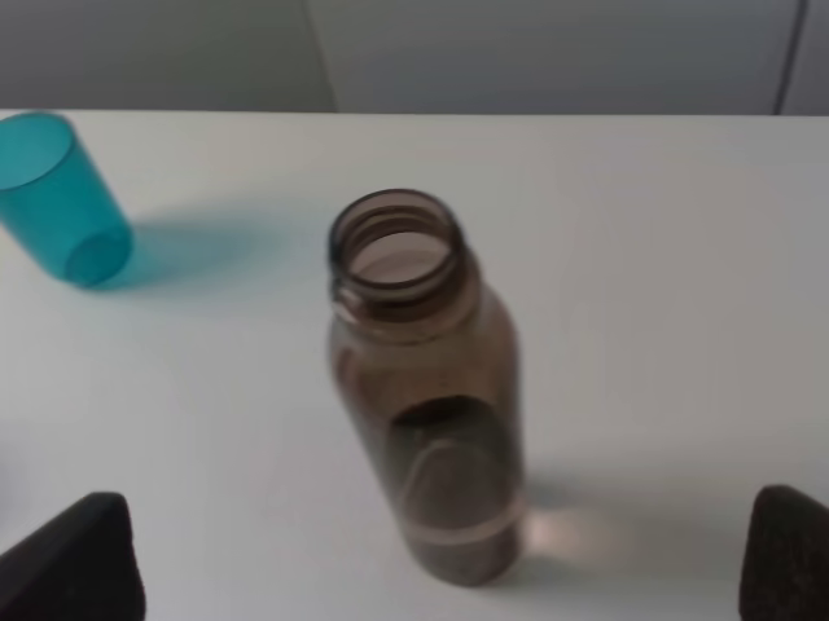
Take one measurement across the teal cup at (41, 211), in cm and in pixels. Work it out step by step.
Real size ≈ 6.3 cm
Edges: (9, 231), (99, 178)
Apparent size = √((99 − 9)² + (231 − 178)²) = 104 px
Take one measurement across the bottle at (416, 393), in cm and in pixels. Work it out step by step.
Real size ≈ 6.3 cm
Edges: (352, 421), (517, 349)
Apparent size = √((517 − 352)² + (421 − 349)²) = 180 px
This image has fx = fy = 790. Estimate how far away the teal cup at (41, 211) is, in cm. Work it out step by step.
Distance from the camera = focal length × real size / apparent size = 790 × 6.3 / 104 = 47.9 cm
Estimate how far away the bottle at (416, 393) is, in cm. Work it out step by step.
Distance from the camera = focal length × real size / apparent size = 790 × 6.3 / 180 = 27.6 cm
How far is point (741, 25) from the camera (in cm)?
60.6
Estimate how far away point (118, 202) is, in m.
0.570
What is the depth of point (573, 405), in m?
0.443
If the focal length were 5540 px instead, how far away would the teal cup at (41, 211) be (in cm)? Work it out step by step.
Distance from the camera = focal length × real size / apparent size = 5540 × 6.3 / 104 = 335.6 cm
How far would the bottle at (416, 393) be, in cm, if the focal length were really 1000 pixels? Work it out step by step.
Distance from the camera = focal length × real size / apparent size = 1000 × 6.3 / 180 = 35.0 cm
